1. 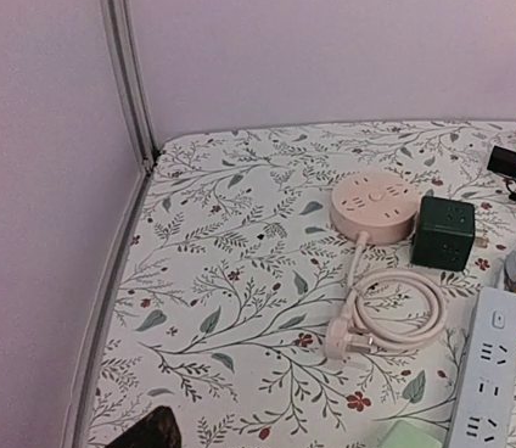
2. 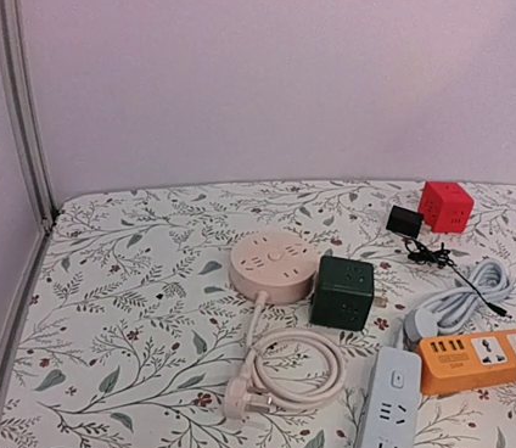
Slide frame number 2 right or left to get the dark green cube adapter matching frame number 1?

Right.

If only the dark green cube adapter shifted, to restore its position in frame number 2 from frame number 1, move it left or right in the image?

Left.

